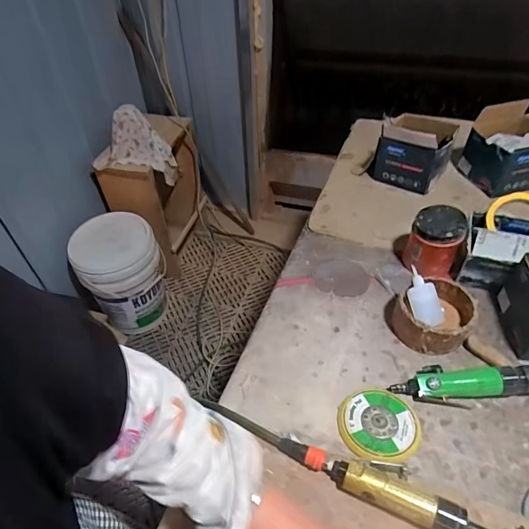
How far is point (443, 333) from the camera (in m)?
0.651
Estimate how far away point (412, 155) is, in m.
0.892
